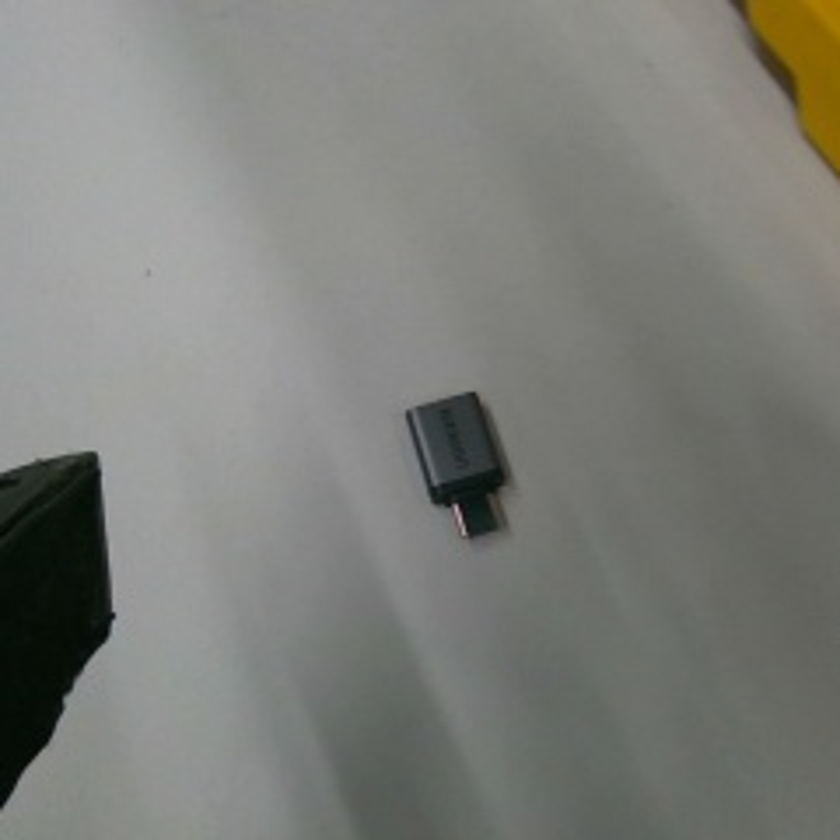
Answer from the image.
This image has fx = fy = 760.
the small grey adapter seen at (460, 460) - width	0.014 metres.
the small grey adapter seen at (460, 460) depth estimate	0.142 metres.
